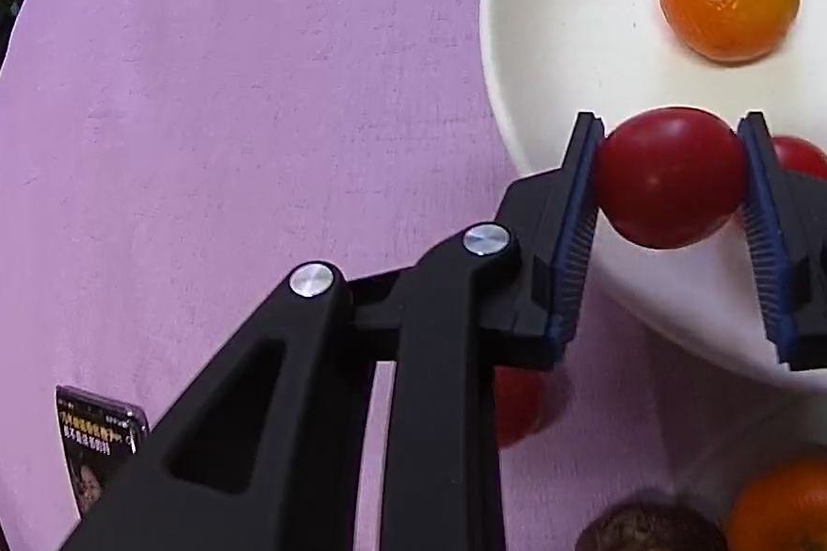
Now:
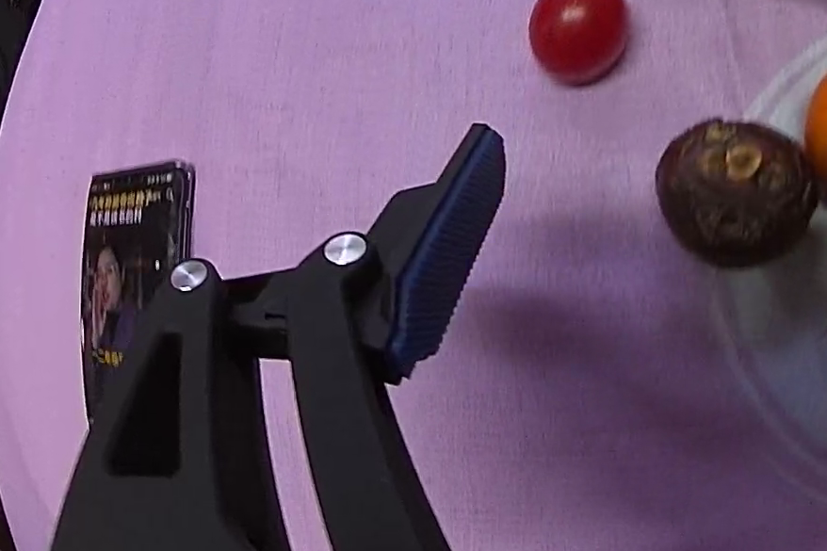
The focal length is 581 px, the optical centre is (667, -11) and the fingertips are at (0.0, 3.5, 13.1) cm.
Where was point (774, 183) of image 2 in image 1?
out of view
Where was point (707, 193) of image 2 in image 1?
out of view
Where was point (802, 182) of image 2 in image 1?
out of view
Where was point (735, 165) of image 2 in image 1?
out of view
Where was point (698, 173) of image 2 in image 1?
out of view
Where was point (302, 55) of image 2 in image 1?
[220, 320]
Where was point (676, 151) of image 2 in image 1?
[592, 543]
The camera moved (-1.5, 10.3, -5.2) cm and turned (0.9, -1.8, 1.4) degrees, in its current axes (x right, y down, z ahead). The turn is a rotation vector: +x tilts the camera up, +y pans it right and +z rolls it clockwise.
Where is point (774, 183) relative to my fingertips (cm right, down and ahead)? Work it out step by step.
Match in image 1: out of view, so can't triangulate
Depth by eye ≈ 13.8 cm
Right of the camera ≈ 2.7 cm
Down from the camera ≈ 4.9 cm
From the fingertips = (right, down, depth) - fingertips = (2.7, 4.9, 13.8) - (0.0, 3.5, 13.1) = (2.7, 1.4, 0.7) cm
Between the fingers? maybe
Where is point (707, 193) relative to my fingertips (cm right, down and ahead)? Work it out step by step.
Match in image 1: out of view, so can't triangulate
Depth by eye ≈ 13.6 cm
Right of the camera ≈ 1.0 cm
Down from the camera ≈ 5.0 cm
From the fingertips = (right, down, depth) - fingertips = (1.0, 5.0, 13.6) - (0.0, 3.5, 13.1) = (1.0, 1.5, 0.5) cm
Between the fingers? maybe
